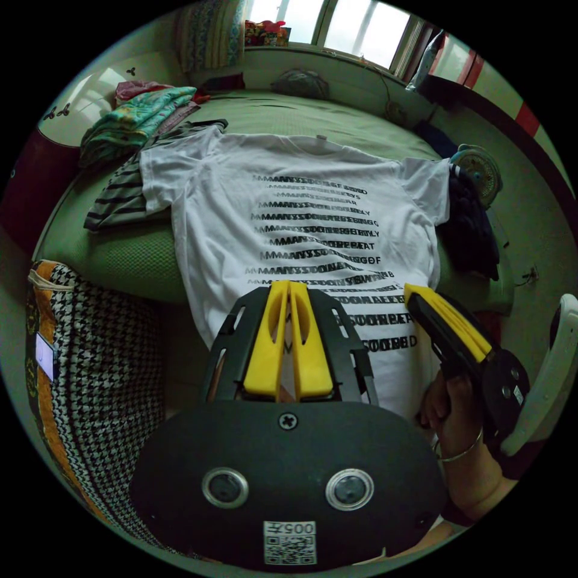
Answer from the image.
Prompt: What's the range from the camera to point (x=325, y=155)?
a: 7.5 inches b: 14.8 inches
Response: b

Prompt: Please tell me the depth of point (x=290, y=438) as seen from the camera.
a: 1.7 inches b: 1.0 inches
Response: a

Prompt: how far between point (x=325, y=155) and point (x=436, y=239)
a: 29.9 inches b: 42.2 inches c: 14.9 inches d: 21.1 inches
Response: c

Prompt: Say whether point (x=420, y=183) sits closer to the lens than point (x=321, y=432) does.
a: No b: Yes
Response: a

Prompt: Taking depth into account, what's the distance between point (x=420, y=266) and point (x=420, y=183)?
a: 25.4 inches b: 11.6 inches
Response: b

Prompt: Point (x=420, y=266) — depth?
a: 17.7 inches b: 12.2 inches c: 25.6 inches
Response: b

Prompt: Find the real distance, not the image one, between point (x=290, y=438) and point (x=261, y=169).
a: 37.9 inches b: 81.6 inches c: 17.6 inches
Response: c

